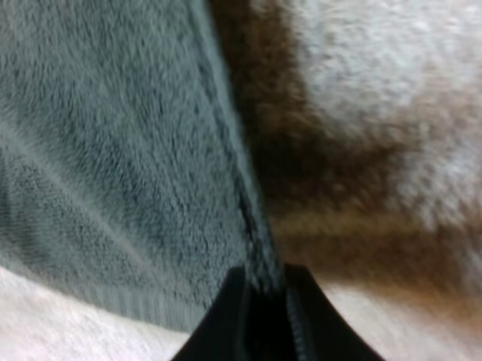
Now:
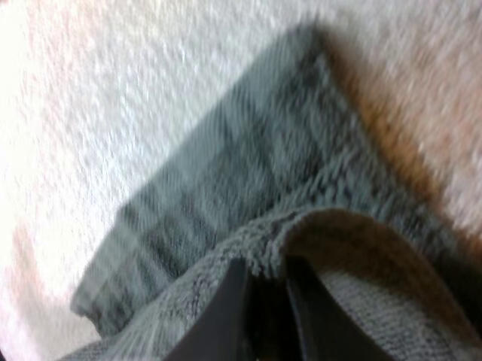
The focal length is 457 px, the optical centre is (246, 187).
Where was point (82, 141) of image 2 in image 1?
out of view
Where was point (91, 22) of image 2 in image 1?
out of view
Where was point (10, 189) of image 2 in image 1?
out of view
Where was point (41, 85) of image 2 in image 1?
out of view
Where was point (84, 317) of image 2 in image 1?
out of view
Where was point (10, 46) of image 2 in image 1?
out of view
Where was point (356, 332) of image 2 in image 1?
on the gripper
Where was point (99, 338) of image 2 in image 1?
out of view
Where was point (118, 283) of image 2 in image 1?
out of view
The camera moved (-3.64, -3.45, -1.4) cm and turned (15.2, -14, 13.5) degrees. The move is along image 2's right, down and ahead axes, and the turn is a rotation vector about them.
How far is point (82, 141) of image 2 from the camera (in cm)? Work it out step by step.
Match in image 1: out of view, so can't triangulate
Estimated depth ≈ 27.6 cm
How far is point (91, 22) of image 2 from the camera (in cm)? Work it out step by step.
Match in image 1: out of view, so can't triangulate
Estimated depth ≈ 22.7 cm
